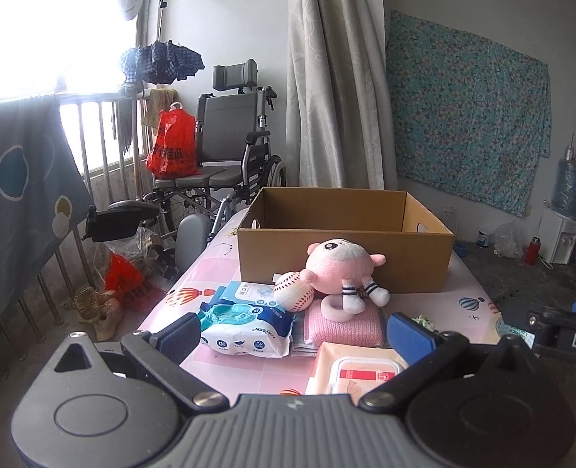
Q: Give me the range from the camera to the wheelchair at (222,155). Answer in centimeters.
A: 170.5 centimeters
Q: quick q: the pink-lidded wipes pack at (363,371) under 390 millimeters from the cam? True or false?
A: true
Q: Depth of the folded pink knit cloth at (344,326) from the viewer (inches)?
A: 14.6 inches
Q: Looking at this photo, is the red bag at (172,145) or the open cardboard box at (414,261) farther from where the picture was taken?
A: the red bag
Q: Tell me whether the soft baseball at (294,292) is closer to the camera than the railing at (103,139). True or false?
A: true
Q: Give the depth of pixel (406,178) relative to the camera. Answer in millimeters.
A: 1755 millimeters
